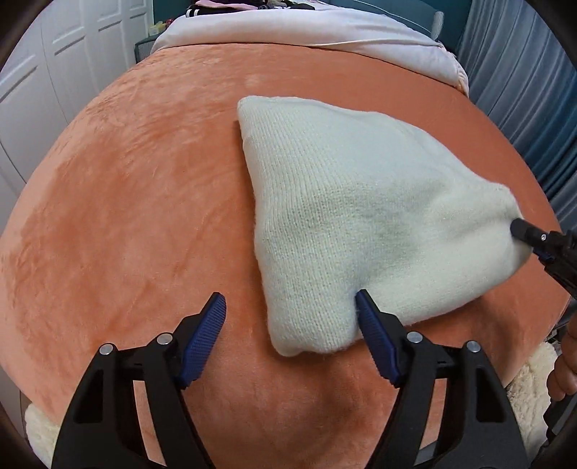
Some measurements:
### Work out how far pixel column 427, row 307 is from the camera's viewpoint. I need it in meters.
0.125 meters.

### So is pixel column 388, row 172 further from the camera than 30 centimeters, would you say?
No.

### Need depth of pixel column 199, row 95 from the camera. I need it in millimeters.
316 millimeters.

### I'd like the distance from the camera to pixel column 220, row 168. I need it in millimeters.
227 millimeters.

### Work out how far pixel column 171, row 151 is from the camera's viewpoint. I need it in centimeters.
23.2 centimeters.

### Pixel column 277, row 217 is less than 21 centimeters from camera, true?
Yes.

